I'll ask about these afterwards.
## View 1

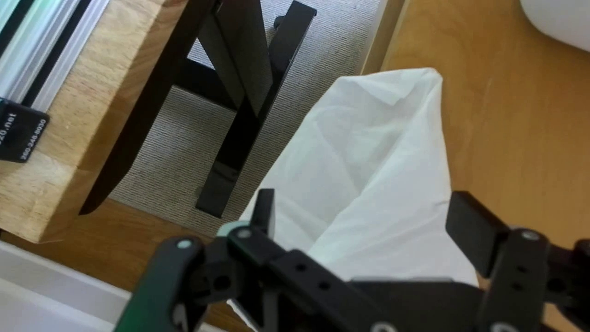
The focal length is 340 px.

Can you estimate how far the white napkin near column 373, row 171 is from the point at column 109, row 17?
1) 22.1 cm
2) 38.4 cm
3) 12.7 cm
1
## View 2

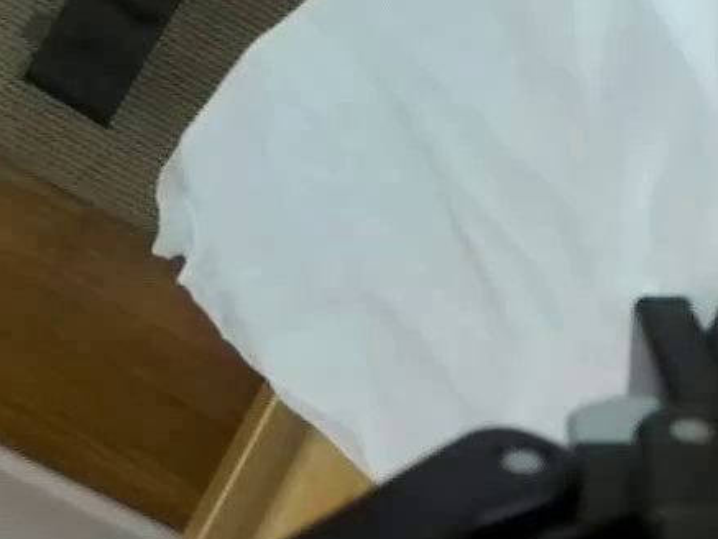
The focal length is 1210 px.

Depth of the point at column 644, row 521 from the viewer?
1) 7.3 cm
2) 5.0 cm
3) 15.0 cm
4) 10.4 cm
4
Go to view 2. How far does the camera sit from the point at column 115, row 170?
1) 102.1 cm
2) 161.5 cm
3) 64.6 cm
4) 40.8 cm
1
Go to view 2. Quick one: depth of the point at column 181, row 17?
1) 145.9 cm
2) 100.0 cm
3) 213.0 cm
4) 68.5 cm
2
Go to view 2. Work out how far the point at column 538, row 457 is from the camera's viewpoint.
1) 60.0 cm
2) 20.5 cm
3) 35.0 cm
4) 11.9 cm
4
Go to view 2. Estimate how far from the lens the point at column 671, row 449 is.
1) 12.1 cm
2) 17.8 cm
1
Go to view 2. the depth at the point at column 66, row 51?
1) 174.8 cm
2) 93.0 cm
2
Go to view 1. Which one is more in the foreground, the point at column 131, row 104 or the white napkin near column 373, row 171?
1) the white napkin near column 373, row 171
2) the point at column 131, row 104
1
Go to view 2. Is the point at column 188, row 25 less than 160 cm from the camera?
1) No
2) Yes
2
